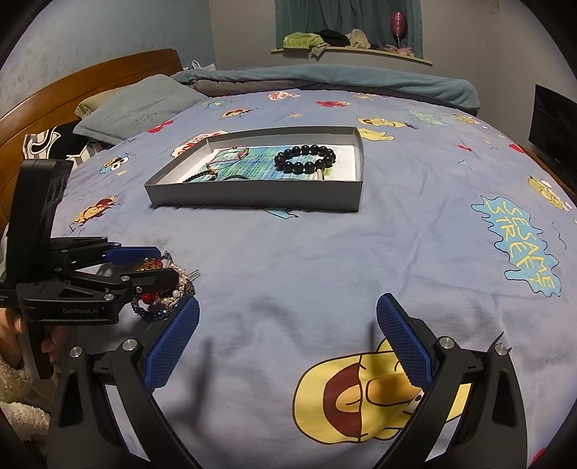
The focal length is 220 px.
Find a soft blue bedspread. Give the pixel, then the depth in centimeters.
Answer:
(325, 253), 17.3 centimeters

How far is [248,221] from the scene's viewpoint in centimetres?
22.5

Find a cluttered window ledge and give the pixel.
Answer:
(346, 49)

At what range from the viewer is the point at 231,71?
1037 millimetres

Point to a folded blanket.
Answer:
[325, 81]

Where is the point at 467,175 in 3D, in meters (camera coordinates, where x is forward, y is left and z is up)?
(0.254, -0.289, 0.097)

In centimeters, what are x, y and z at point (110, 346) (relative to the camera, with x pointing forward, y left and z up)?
(13.5, 15.8, -9.9)

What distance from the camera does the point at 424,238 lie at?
17.5 cm

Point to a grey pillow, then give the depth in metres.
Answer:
(141,108), 0.730 metres

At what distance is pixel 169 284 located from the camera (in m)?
0.156

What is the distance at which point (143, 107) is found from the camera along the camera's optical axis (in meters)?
0.744

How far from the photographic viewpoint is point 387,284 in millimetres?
139

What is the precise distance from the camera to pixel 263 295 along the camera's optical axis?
150 mm

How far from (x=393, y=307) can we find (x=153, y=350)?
10.5cm

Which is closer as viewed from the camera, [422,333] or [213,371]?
[422,333]

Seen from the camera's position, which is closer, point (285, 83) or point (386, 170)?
point (386, 170)

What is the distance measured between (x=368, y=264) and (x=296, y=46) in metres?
2.327

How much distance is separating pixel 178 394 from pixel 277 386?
0.233 feet

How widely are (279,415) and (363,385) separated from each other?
0.051 meters

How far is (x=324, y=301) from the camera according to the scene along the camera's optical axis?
5.51 inches

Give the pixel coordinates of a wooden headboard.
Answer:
(90, 83)

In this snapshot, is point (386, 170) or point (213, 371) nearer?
point (213, 371)
